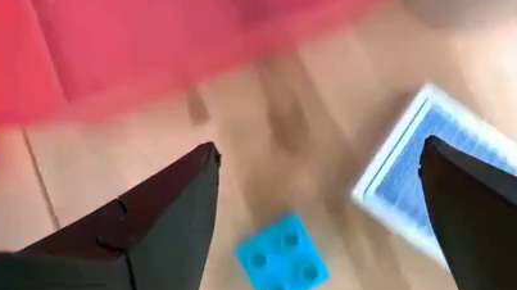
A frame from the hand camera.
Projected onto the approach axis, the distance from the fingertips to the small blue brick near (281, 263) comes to 4.7 cm.
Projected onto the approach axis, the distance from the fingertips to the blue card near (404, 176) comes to 7.1 cm.
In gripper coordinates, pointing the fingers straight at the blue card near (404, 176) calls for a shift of 4.3 cm to the right and 4.8 cm down.
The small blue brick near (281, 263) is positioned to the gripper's left.
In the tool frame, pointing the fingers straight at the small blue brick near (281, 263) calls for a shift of 1.4 cm to the left and 7.7 cm down.
